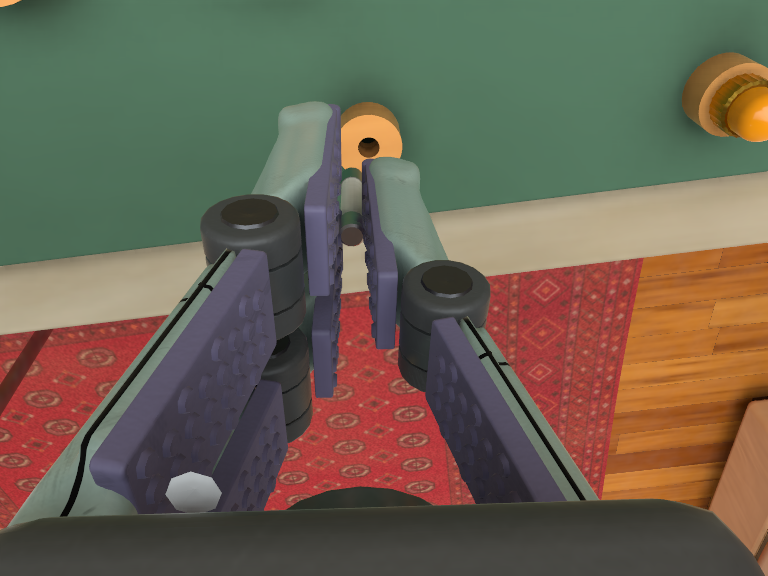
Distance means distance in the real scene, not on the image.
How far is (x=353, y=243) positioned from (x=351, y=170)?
3.0cm

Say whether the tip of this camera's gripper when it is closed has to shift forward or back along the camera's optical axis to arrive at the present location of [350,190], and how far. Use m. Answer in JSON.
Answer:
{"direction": "forward", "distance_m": 0.021}

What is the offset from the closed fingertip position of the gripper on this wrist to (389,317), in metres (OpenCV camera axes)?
(0.008, 0.019, -0.024)

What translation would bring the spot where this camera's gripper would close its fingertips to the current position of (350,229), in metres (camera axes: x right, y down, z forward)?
(-0.001, 0.000, 0.007)

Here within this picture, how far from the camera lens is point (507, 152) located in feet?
0.691

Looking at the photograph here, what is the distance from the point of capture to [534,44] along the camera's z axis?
189mm

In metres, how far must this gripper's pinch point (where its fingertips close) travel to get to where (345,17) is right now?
0.085

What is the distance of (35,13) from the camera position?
0.578 ft

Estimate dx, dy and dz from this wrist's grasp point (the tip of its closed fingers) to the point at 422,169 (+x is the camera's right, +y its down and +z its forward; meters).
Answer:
(0.021, -0.029, 0.081)

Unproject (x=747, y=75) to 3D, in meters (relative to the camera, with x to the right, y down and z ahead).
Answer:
(0.113, -0.066, 0.184)

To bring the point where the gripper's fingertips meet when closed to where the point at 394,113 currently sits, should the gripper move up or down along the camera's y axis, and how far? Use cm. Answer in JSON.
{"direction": "up", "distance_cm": 4.5}

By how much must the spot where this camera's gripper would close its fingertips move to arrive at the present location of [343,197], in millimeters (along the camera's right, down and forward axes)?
(-3, -10, 20)

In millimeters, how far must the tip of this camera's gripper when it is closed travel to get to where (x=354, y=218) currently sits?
10

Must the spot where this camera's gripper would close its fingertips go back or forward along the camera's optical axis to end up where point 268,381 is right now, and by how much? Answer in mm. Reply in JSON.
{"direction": "back", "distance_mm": 33}

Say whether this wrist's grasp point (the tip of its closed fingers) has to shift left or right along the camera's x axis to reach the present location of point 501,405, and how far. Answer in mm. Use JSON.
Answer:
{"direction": "right", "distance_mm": 23}

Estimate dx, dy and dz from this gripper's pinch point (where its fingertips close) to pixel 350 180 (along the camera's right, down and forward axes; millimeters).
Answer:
(-2, -15, 26)

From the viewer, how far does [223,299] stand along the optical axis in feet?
0.243

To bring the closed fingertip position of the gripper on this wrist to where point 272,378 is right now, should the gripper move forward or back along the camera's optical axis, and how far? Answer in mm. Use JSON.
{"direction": "back", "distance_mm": 32}
